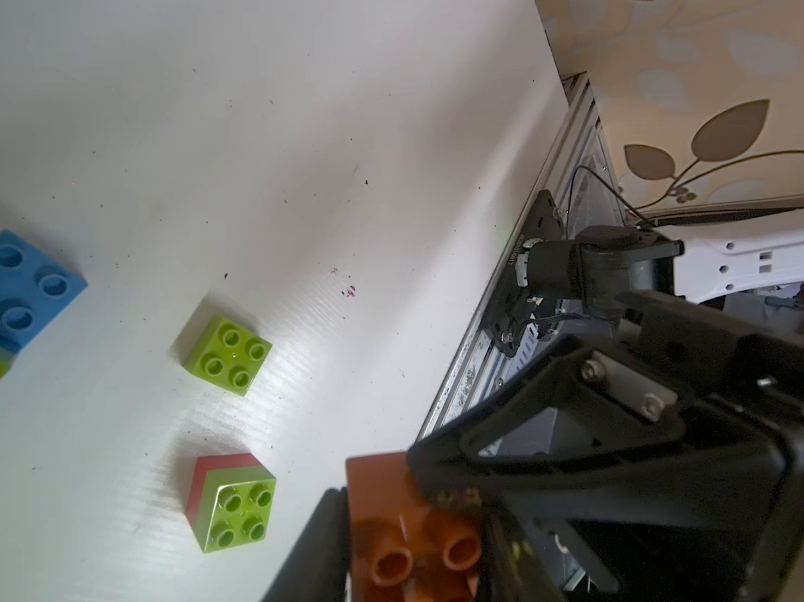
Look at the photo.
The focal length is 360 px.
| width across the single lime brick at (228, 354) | 4 cm |
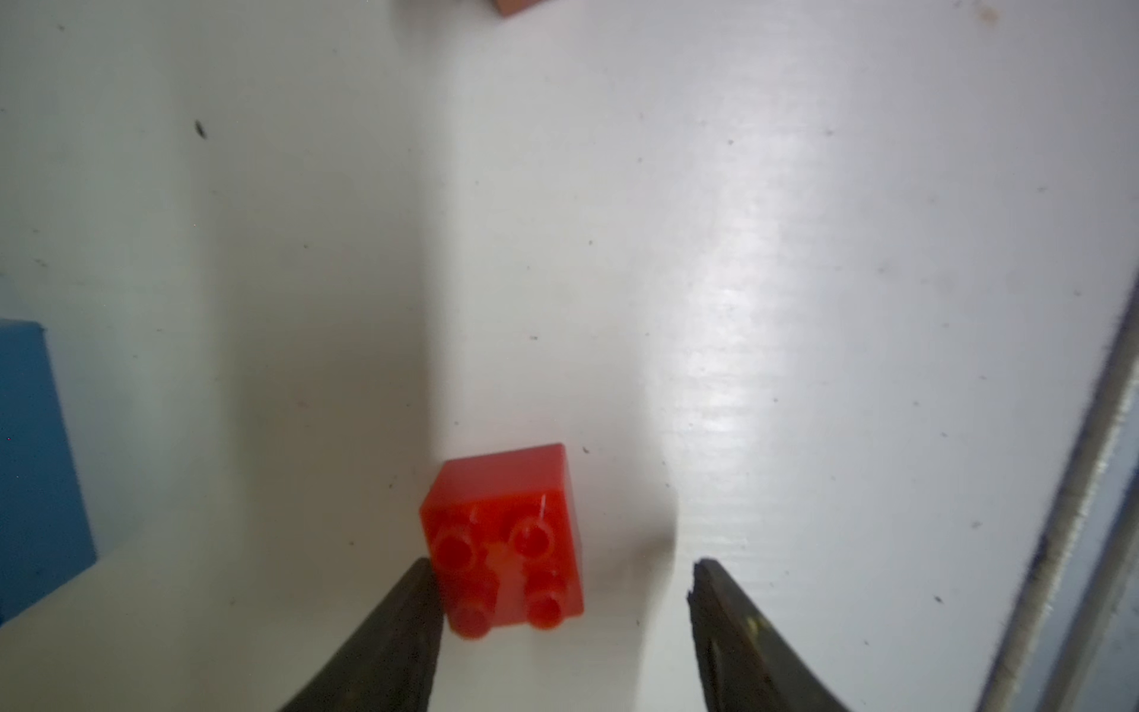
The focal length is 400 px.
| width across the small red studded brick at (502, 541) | 3 cm |
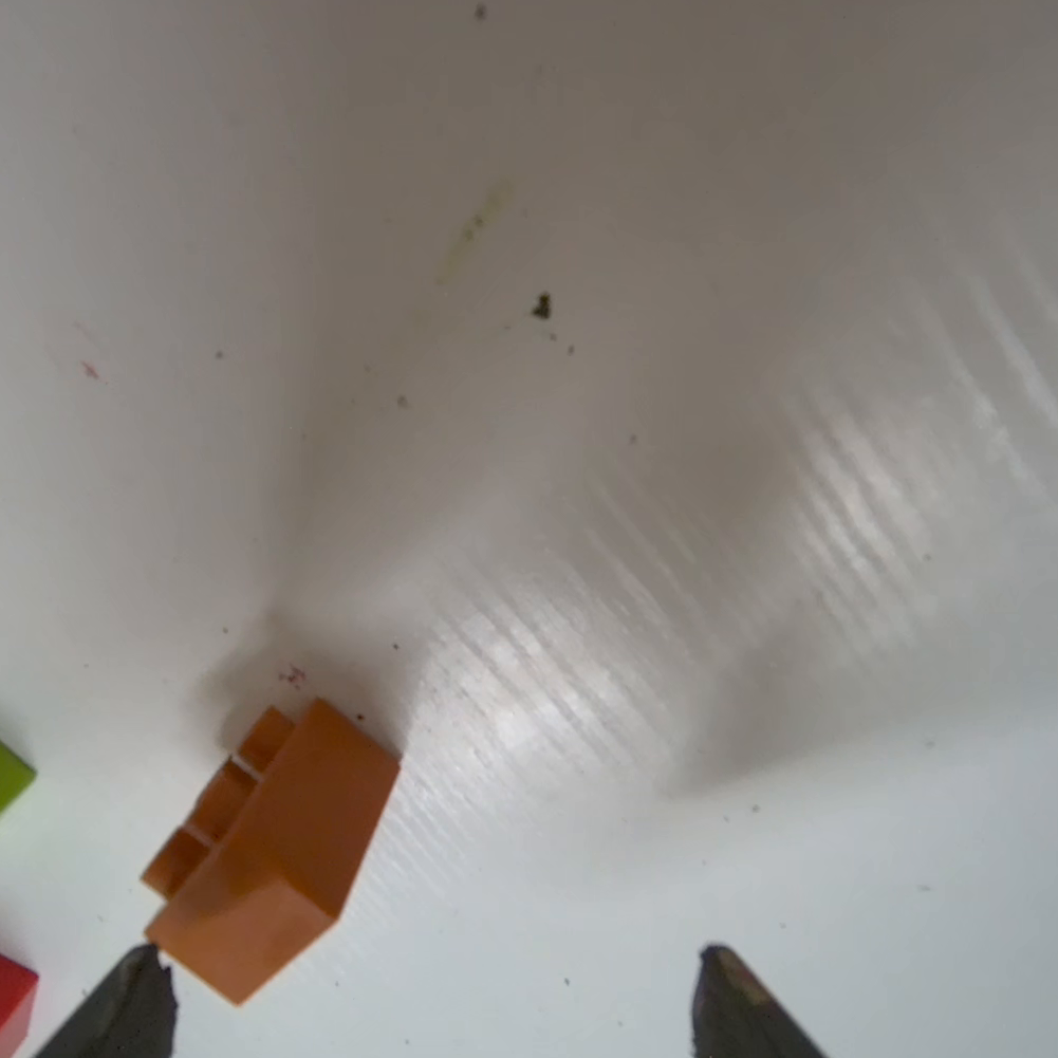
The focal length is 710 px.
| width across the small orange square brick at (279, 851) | 3 cm |
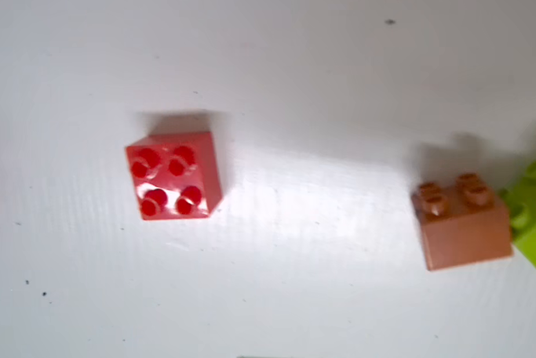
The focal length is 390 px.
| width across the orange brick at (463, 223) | 3 cm |
